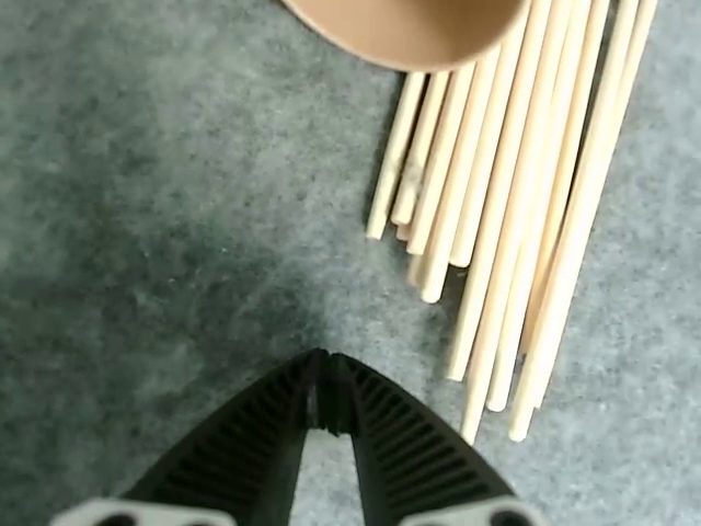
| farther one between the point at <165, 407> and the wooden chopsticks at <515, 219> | The wooden chopsticks at <515, 219> |
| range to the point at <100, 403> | 12.3 centimeters |
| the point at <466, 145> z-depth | 14.5 centimeters |
